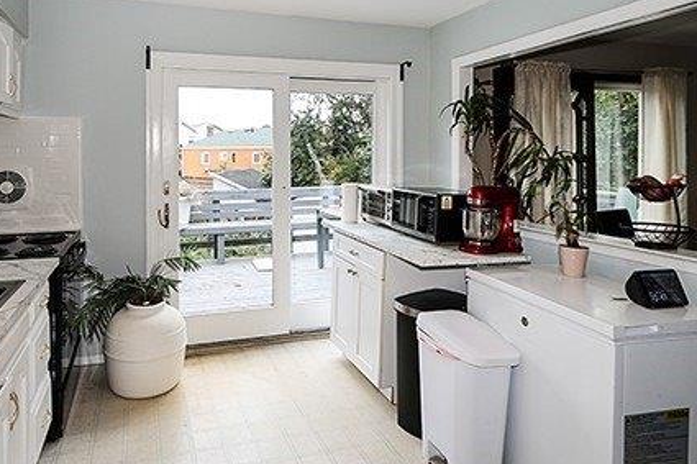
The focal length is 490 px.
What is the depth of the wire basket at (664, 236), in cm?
226.4
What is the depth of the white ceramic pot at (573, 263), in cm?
225.6
